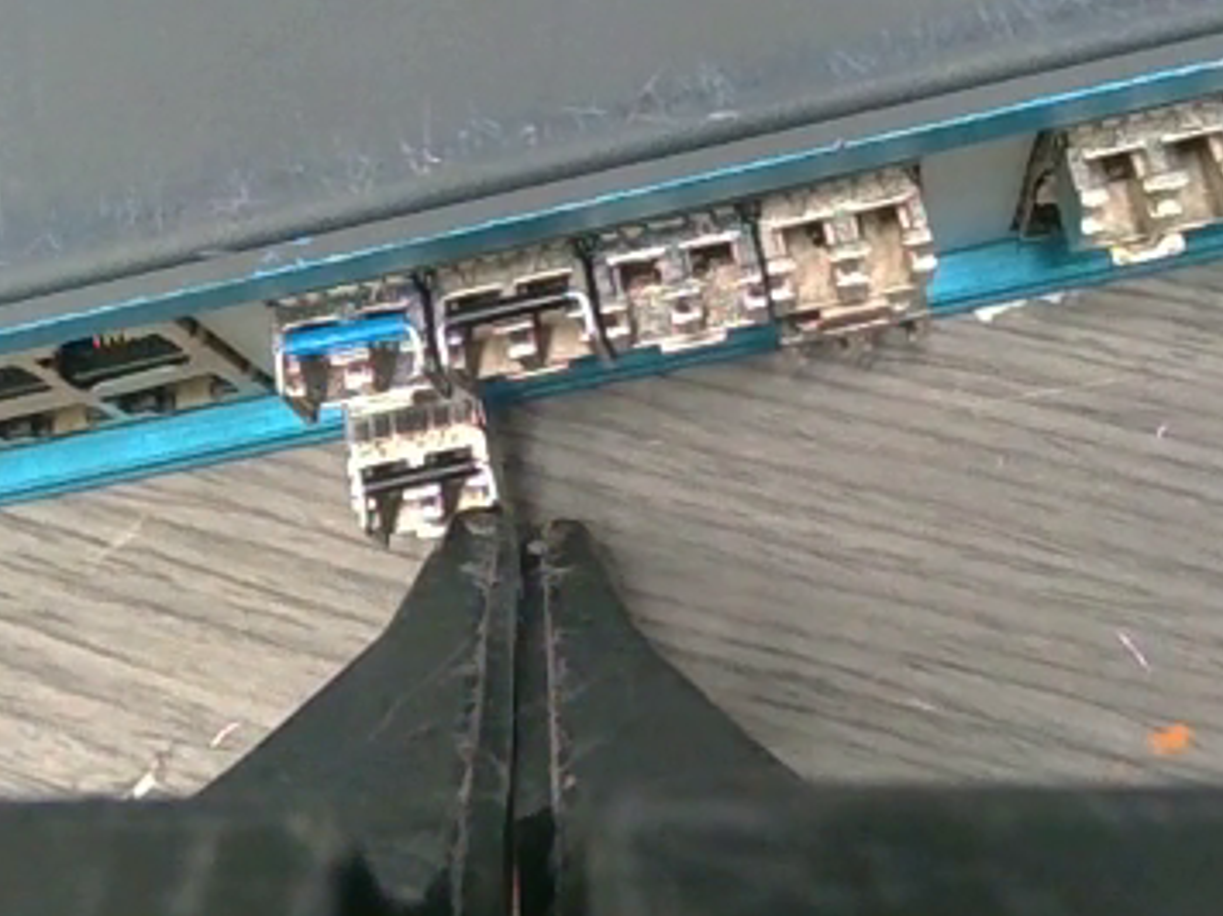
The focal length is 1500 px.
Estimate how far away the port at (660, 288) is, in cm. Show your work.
True size ≈ 1.4 cm
Edge pixels: (602, 300), (761, 268)
Size in pixels = √((761 − 602)² + (300 − 268)²) = 162 px
Depth = focal length × true size ÷ size in pixels = 1500 × 1.4 ÷ 162 = 13.0 cm
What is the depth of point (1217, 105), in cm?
11.9
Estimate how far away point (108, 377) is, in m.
0.142
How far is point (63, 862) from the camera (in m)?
0.034
